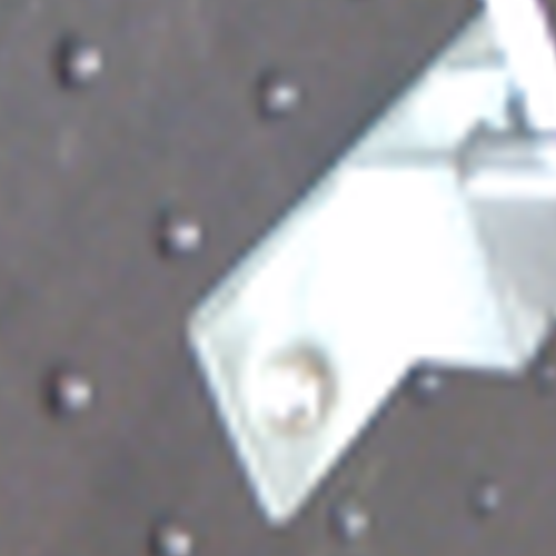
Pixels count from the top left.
**Question:** Measure point (412, 441) to point (431, 24), straight line.
A: 0.14 m
B: 0.09 m
C: 0.06 m
**Answer:** C

**Question:** Could you estimate how far point (134, 4) is from the camera?
A: 0.03 m
B: 0.05 m
C: 0.09 m
D: 0.15 m
**Answer:** D

**Question:** Compute the depth of point (392, 143) in camera coordinates.
A: 0.85 m
B: 0.18 m
C: 0.38 m
D: 1.86 m
**Answer:** B

**Question:** What's the camera depth reading for point (163, 4)?
A: 0.31 m
B: 0.15 m
**Answer:** B

